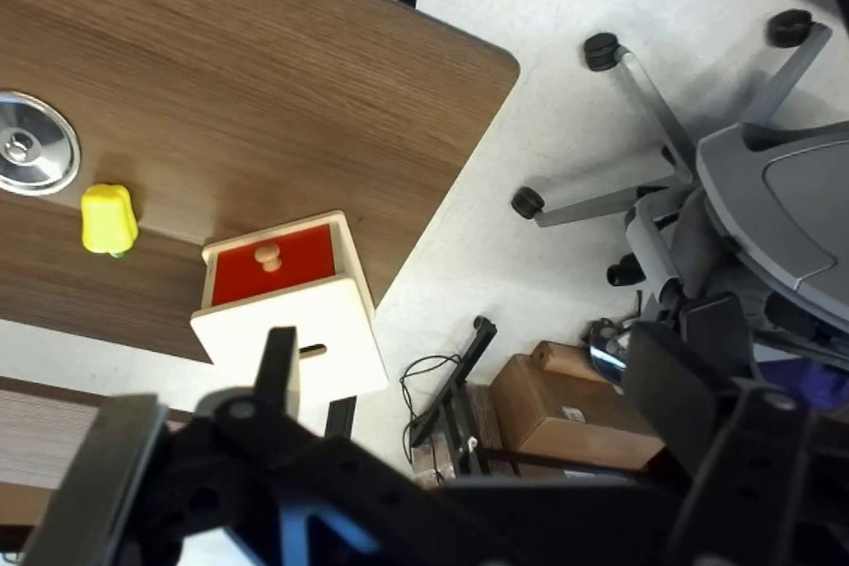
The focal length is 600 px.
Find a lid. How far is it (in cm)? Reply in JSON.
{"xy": [19, 146], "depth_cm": 52.1}
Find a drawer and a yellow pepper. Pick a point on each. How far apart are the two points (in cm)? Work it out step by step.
Drawer: at (310, 259), depth ≈ 55.3 cm
Yellow pepper: at (108, 218), depth ≈ 53.3 cm
Gap across the image ≈ 17.9 cm
Depth gap = 55.3 - 53.3 = 2.0 cm
Distance = √(gap across the image² + depth gap²) = √(17.9² + 2.0²) = 18.0 cm
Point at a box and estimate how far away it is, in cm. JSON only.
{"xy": [334, 325], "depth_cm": 55.2}
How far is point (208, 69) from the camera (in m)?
0.497
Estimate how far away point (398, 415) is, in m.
2.040
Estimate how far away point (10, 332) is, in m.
1.657
